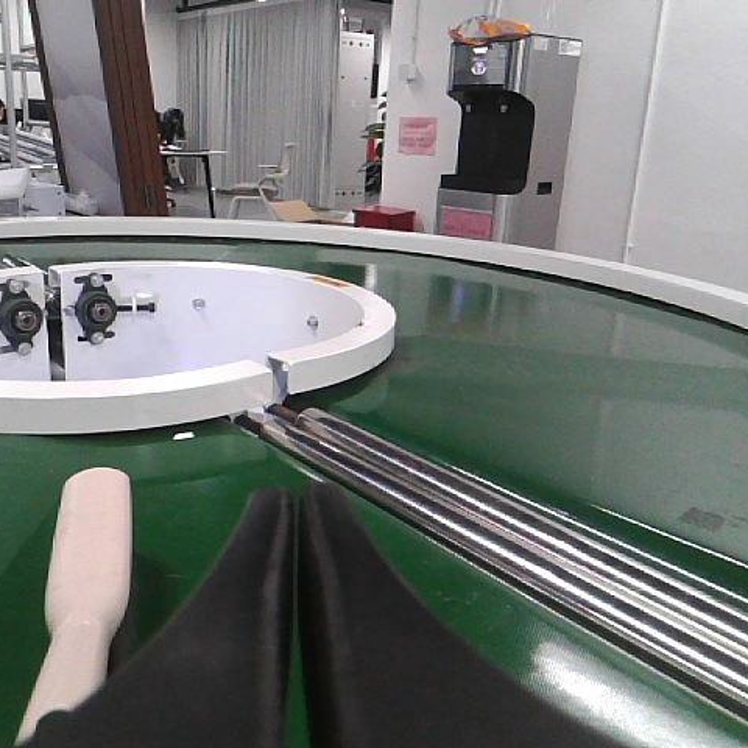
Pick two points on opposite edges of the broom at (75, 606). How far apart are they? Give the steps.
Real span ≈ 3.6 cm
Edge pixels: (46, 601), (124, 615)
Span in the image = √((124 − 46)² + (615 − 601)²) = 79 px
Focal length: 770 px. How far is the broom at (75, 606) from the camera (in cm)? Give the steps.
Depth = focal length × real span / span in the image = 770 × 3.6 / 79 = 35.1 cm
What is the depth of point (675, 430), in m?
0.694
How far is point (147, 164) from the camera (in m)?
2.085
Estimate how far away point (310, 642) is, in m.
0.098
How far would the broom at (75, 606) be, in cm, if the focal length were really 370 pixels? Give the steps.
Depth = focal length × real span / span in the image = 370 × 3.6 / 79 = 16.9 cm
